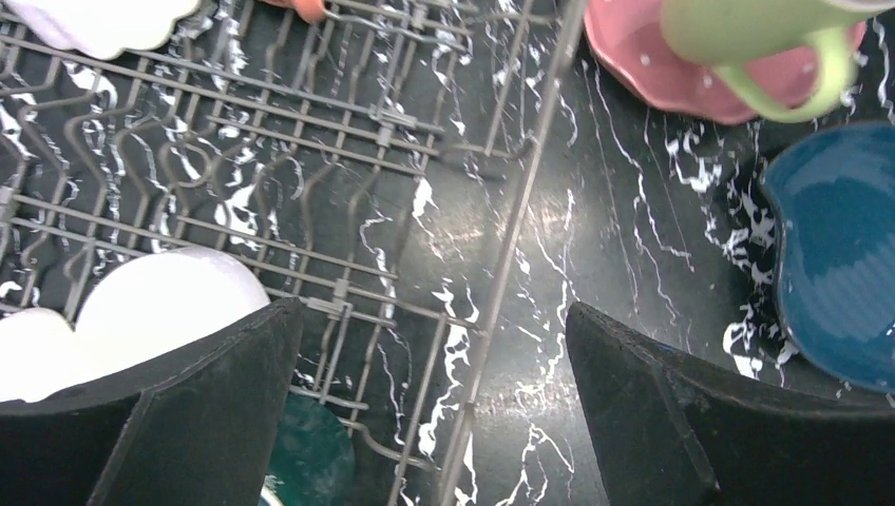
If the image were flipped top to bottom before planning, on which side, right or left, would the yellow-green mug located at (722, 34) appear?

Right.

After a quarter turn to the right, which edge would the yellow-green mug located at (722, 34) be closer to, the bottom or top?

Bottom.

